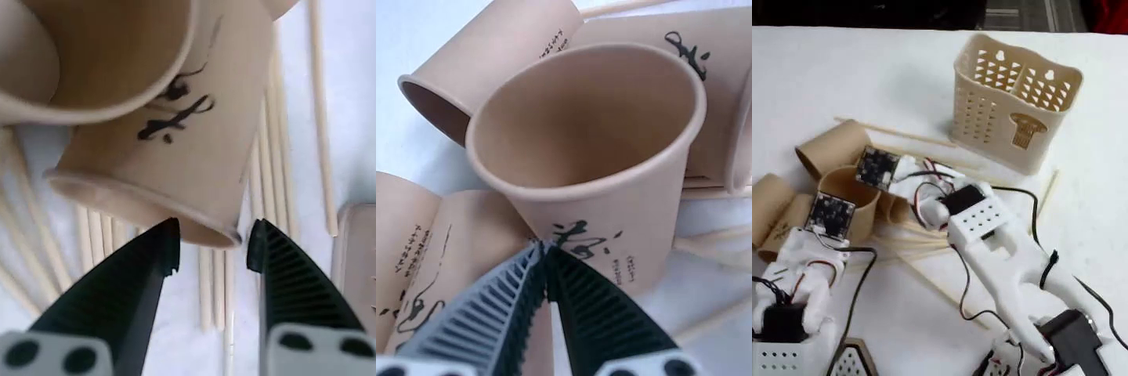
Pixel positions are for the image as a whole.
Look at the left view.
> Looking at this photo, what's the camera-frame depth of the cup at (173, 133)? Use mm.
107 mm
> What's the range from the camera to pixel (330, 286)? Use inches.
3.8 in
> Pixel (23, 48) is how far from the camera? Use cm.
16.0 cm
